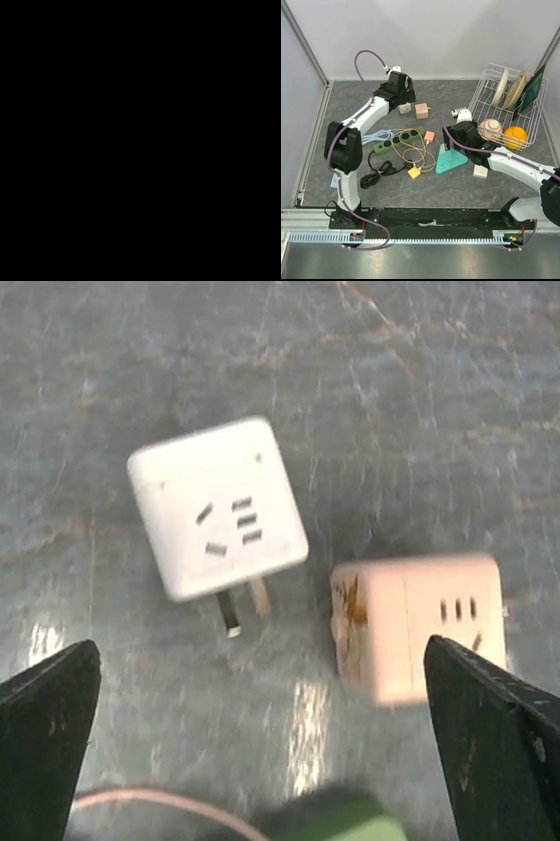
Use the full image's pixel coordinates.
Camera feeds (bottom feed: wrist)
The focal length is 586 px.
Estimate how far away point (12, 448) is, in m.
0.257
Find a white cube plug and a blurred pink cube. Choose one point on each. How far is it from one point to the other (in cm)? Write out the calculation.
White cube plug: at (218, 509), depth ≈ 21.6 cm
Blurred pink cube: at (415, 628), depth ≈ 22.8 cm
Difference across the image ≈ 8.8 cm
Depth difference = 22.8 − 21.6 = 1.2 cm
Distance = √(difference across the image² + depth difference²) = √(8.8² + 1.2²) = 8.9 cm
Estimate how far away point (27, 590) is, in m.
0.259
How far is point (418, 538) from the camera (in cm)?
28.8
